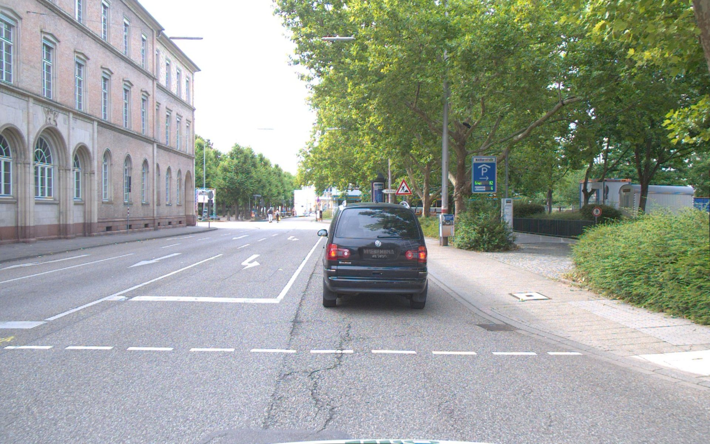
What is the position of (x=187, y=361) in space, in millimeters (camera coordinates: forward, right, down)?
(6389, -1852, 1458)

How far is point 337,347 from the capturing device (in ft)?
23.5

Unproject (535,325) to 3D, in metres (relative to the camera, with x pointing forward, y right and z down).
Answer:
(8.80, 2.57, 1.51)

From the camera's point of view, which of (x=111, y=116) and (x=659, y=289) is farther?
(x=111, y=116)

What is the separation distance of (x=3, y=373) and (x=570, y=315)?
7719 millimetres

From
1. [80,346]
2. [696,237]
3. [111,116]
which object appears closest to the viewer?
[80,346]

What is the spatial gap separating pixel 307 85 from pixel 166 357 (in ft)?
71.1

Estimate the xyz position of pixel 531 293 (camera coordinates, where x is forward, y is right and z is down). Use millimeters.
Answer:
(11687, 3334, 1408)

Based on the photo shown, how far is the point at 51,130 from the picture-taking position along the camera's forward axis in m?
26.9

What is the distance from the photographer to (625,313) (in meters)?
9.35

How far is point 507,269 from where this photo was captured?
16.0 meters

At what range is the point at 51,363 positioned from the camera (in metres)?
6.28

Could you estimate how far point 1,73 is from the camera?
2294 centimetres

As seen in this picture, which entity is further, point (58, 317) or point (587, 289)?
point (587, 289)

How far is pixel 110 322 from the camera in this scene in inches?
337

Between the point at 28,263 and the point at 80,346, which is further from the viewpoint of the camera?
the point at 28,263

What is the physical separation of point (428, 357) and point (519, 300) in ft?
15.5

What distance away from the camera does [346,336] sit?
7820 mm

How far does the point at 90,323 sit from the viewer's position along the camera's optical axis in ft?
27.5

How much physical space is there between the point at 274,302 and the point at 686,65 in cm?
774

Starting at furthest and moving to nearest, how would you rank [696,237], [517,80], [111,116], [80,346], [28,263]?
[111,116], [517,80], [28,263], [696,237], [80,346]

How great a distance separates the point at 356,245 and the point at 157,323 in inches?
121

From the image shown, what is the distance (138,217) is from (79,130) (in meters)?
9.76
